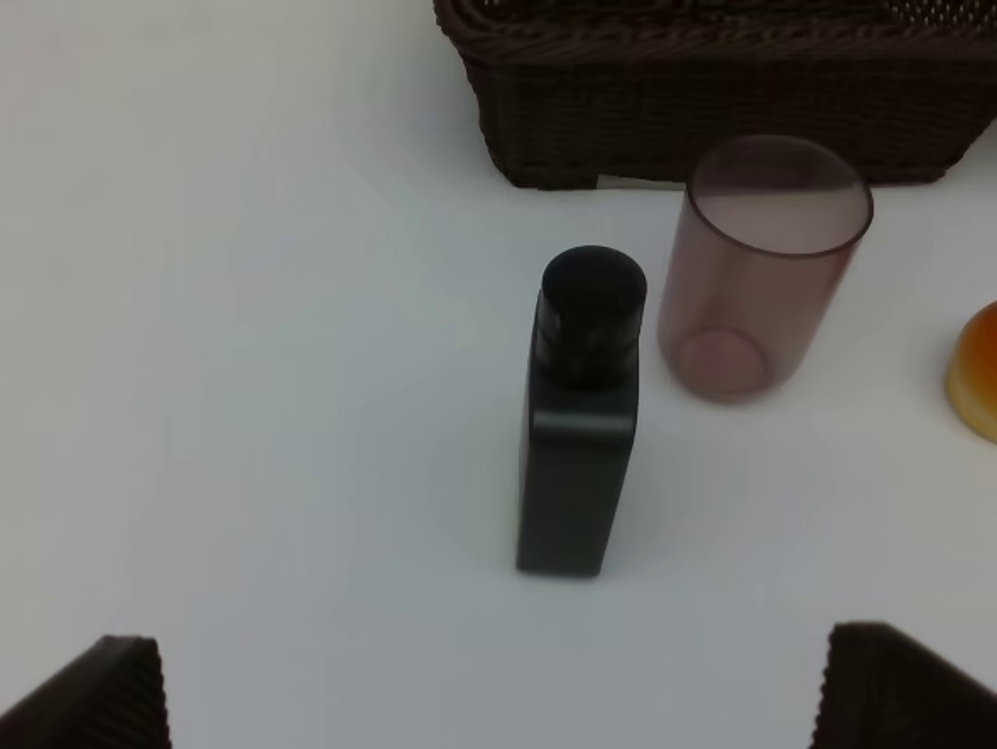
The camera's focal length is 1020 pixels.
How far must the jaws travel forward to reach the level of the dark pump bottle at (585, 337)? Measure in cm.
Looks like 18.0 cm.
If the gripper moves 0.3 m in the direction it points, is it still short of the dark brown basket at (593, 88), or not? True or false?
true
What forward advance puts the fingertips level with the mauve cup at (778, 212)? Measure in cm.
Looks like 29.5 cm.
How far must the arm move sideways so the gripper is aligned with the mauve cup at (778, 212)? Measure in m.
Looks like 0.120 m to the right.
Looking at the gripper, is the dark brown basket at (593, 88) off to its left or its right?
It's right for the dark brown basket at (593, 88).
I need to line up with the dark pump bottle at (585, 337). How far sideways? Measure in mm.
33 mm to the right.
